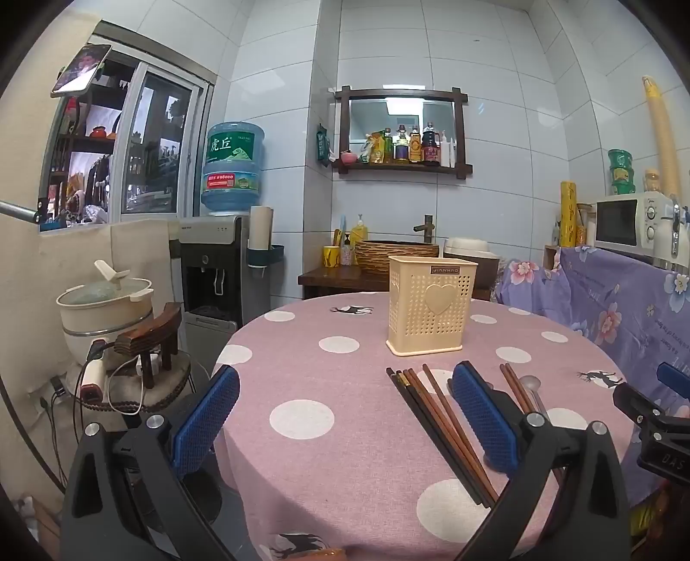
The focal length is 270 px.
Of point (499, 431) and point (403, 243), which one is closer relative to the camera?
point (499, 431)

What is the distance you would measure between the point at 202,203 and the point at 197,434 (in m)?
1.253

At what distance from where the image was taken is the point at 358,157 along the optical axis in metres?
1.319

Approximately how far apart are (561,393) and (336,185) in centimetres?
145.0

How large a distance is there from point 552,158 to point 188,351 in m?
2.273

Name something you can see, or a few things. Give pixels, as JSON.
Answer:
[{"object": "water jug", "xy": [233, 166]}]

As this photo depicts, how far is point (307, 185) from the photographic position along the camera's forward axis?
1.126 m

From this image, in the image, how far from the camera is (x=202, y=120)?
962 mm

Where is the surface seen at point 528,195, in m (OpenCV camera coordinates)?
(1.050, -0.544, 1.190)

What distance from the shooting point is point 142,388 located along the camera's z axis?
1.296 feet

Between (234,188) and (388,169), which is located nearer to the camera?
(234,188)

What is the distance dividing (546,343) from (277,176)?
1176mm

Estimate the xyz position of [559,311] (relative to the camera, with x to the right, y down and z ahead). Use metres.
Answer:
(0.874, 0.089, 0.822)

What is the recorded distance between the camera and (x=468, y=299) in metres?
0.414

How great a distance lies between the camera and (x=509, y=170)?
3.896ft

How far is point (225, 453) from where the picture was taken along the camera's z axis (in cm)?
23.0

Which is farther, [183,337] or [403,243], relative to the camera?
[403,243]

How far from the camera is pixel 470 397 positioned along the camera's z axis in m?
0.089
